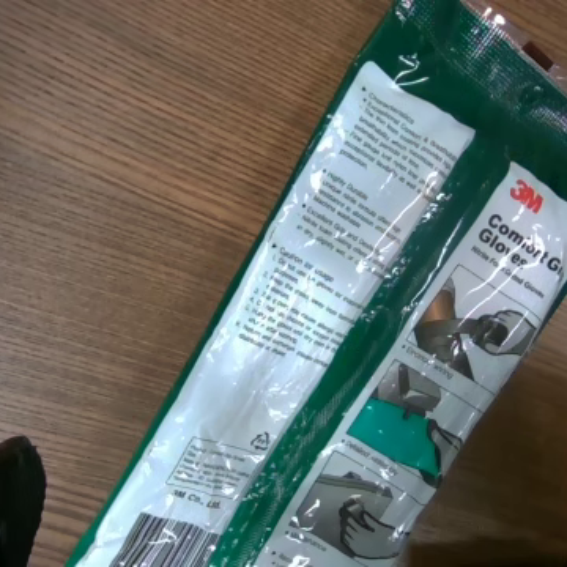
### which way to nudge the arm for the packet at (x=451, y=203), left or right
Right, judging by the image.

### which way to nudge the arm for the barcode at (x=167, y=542), left or right
Left, judging by the image.

### How far back from the lens is the packet at (x=451, y=203)? Roughly is fine.
203 millimetres, roughly.

### Measured only along the gripper's pointing direction, how far away from the fingertips is the barcode at (x=167, y=542)? Roughly is fine.
68 millimetres or so.

### Measure how far the packet at (x=451, y=203) sits above or below the gripper's centerline in the wrist view. Roughly is fine.
Approximately 12 millimetres up.

